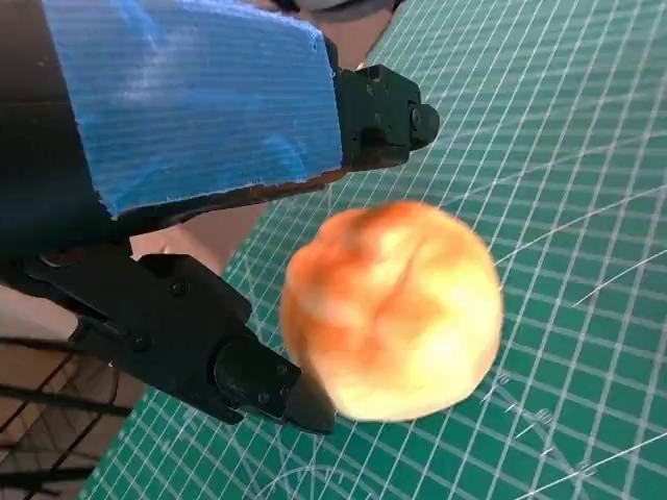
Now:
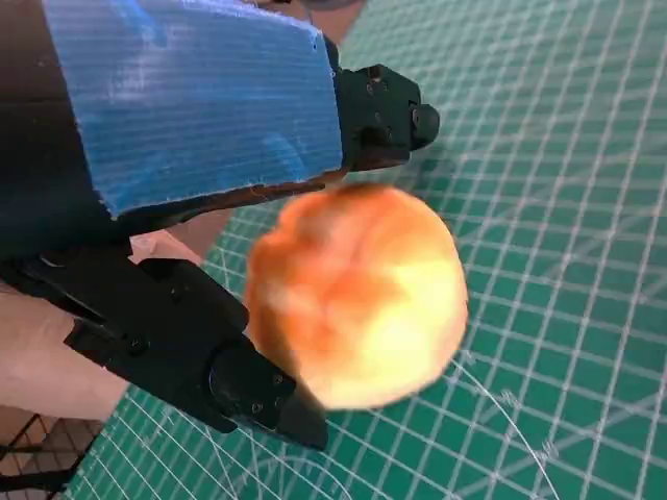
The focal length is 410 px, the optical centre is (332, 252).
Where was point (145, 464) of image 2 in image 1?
[166, 467]
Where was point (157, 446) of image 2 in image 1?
[179, 451]
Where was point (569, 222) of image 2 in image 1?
[600, 251]
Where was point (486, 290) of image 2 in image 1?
[519, 311]
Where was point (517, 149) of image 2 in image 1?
[547, 178]
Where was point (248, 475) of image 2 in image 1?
[275, 483]
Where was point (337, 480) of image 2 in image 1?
[368, 491]
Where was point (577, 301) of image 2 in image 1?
[610, 327]
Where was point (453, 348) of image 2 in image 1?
[488, 366]
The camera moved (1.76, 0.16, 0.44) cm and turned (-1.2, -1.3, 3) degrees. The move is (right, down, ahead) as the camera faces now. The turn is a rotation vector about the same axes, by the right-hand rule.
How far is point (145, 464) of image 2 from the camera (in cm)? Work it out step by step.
Match in image 1: (166, 467)
Lens distortion: small
Without the rotation = (166, 467) rotated by (1.2, 1.3, -3) degrees = (189, 462)
Disparity in x = 189 − 145 = 44 px
Pixels from centre = 189 − 332 = -143 px
Depth = (focal length × move right − pixels from centre × move ahead) / disparity = (410 × 1.76 − (-143) × 0.44) / 44 = (721.6 − (-62.92)) / 44 = 784.52 / 44 = 17.8 cm
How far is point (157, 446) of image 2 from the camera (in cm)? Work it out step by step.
Match in image 1: (179, 451)
Lens distortion: small
Without the rotation = (179, 451) rotated by (1.2, 1.3, -3) degrees = (201, 446)
Disparity in x = 201 − 157 = 44 px
Pixels from centre = 201 − 332 = -131 px
Depth = (focal length × move right − pixels from centre × move ahead) / disparity = (410 × 1.76 − (-131) × 0.44) / 44 = (721.6 − (-57.64)) / 44 = 779.24 / 44 = 17.7 cm
